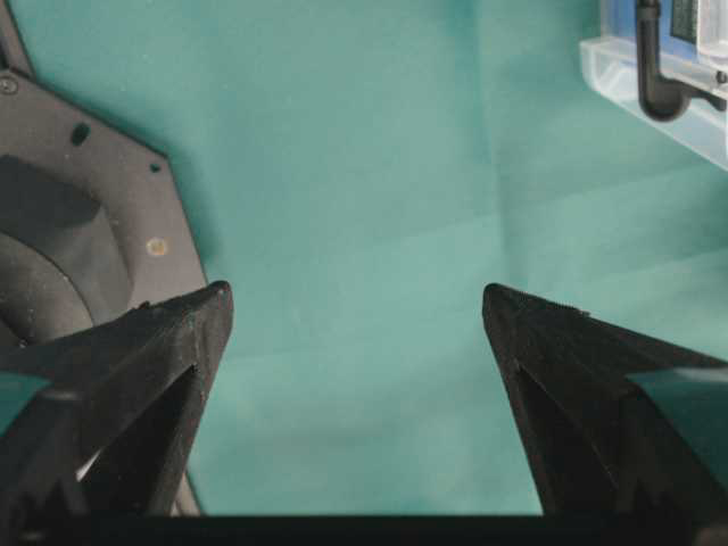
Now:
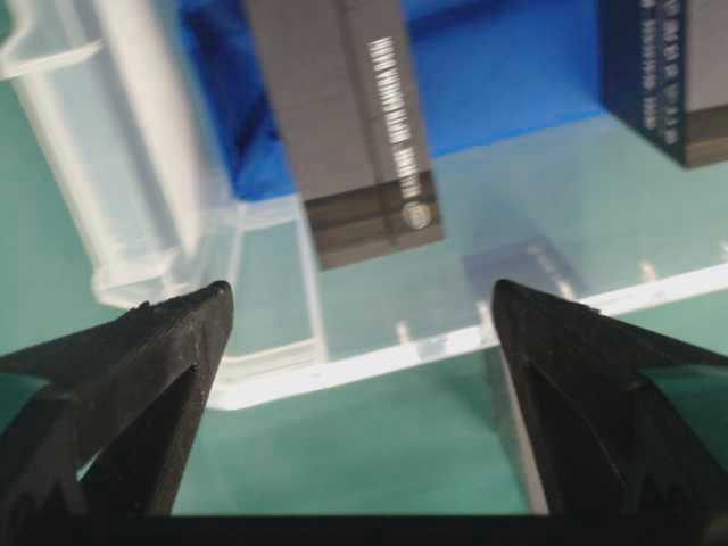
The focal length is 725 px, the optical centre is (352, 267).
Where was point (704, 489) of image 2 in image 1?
on the gripper
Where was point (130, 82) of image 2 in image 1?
out of view
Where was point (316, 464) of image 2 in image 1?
hidden
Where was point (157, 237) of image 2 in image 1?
out of view
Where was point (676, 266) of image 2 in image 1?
out of view
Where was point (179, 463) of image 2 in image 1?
on the gripper
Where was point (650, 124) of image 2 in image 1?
out of view
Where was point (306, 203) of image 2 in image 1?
out of view
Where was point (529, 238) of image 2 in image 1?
out of view
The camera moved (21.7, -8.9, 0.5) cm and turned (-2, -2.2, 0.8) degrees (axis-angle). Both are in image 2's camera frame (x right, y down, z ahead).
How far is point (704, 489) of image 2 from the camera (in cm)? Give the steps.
Match in image 1: it moves with the camera, so can't triangulate
Estimated depth ≈ 8.8 cm
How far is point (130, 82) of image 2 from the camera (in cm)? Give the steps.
Match in image 1: out of view, so can't triangulate
Estimated depth ≈ 23.0 cm
